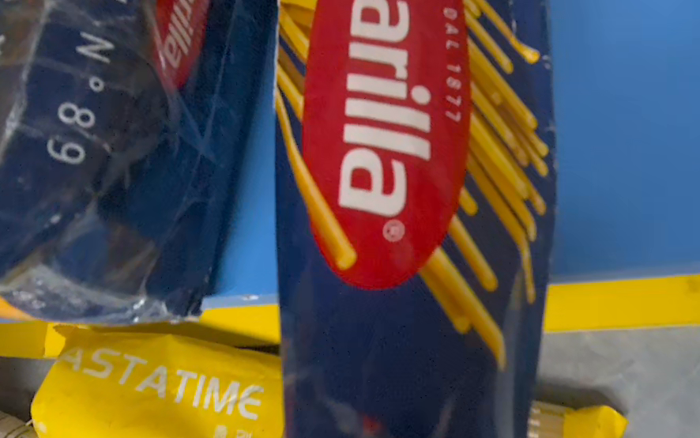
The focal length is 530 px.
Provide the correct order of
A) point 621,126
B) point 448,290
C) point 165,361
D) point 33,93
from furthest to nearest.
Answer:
1. point 165,361
2. point 621,126
3. point 33,93
4. point 448,290

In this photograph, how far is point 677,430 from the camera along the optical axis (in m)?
0.232

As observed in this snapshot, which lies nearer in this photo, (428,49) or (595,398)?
(428,49)

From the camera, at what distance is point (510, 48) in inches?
3.63

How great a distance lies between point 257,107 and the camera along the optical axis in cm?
16.6

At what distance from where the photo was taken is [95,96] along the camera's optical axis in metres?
0.111

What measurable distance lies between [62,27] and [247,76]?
2.21 inches

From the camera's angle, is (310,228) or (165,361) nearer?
(310,228)

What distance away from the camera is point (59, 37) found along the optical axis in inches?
4.32

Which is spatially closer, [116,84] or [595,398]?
[116,84]

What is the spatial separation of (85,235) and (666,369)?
0.816 ft

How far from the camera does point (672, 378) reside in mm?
238

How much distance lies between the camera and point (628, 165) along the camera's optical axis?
134 millimetres

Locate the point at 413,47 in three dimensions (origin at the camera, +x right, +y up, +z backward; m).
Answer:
(0.011, 0.026, -0.086)

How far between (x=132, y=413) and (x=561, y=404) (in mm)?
214

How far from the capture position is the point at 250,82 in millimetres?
161

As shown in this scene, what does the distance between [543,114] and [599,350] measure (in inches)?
7.81

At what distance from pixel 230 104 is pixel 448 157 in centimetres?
8.7

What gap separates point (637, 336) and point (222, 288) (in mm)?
201

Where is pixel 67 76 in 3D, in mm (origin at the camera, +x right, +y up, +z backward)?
(-54, 26, -109)

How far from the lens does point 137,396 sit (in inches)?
11.11

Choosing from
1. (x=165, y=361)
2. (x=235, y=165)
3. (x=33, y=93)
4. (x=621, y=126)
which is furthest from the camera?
(x=165, y=361)

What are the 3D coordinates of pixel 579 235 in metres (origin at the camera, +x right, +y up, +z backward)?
(0.060, -0.004, -0.133)
